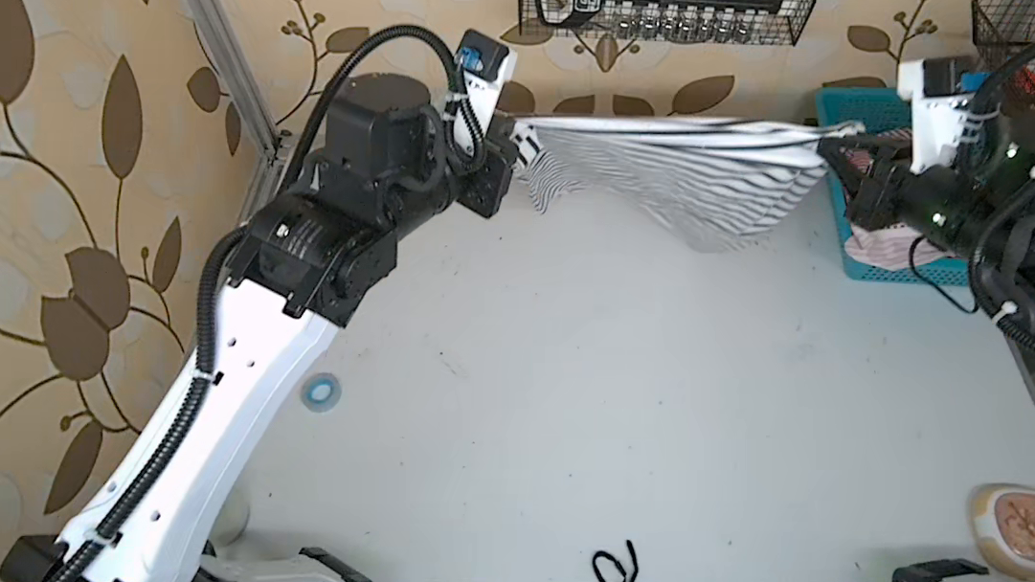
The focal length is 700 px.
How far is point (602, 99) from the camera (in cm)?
121.1
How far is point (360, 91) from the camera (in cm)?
46.6
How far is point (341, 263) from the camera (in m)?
0.438
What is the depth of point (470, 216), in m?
0.598
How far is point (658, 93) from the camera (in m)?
1.196
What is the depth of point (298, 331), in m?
0.423
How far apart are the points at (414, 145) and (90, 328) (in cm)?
60.6
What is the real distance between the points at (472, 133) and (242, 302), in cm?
19.8
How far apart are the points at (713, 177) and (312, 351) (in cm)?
44.3
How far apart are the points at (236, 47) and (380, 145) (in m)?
0.816
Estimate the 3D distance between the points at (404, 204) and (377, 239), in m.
0.048
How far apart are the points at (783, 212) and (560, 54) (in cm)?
49.3
